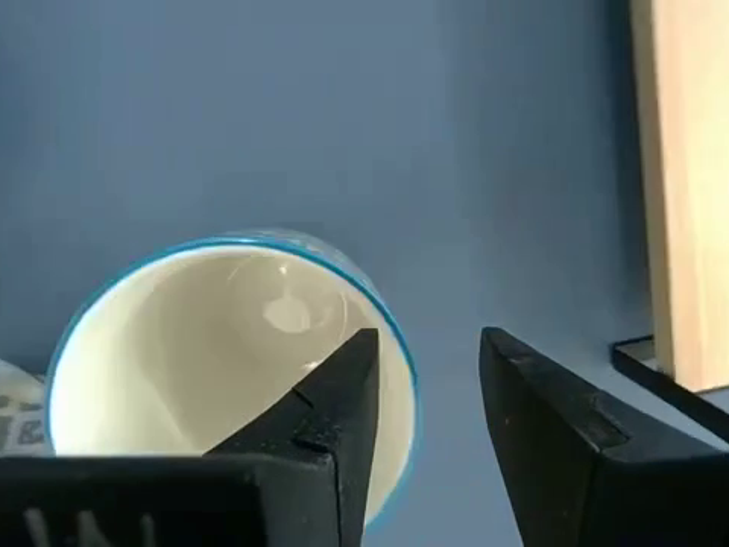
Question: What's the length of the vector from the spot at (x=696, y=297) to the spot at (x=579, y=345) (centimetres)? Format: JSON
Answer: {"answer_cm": 5.6}

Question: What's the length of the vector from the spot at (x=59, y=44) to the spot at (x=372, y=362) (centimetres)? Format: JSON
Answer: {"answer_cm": 18.7}

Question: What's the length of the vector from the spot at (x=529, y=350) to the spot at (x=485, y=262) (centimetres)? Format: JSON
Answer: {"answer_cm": 12.4}

